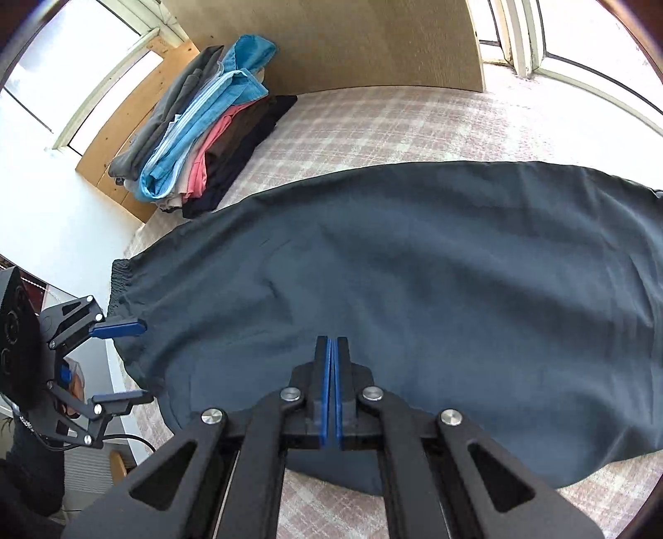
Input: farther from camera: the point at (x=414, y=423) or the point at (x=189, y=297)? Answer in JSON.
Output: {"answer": "point at (x=189, y=297)"}
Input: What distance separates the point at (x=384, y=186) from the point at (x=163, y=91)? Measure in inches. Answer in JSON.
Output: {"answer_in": 24.9}
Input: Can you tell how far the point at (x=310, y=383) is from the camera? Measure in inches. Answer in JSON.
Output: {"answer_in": 3.4}
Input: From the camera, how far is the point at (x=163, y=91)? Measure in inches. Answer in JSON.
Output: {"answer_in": 15.3}
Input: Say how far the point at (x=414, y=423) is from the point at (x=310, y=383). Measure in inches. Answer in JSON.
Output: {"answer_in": 1.6}
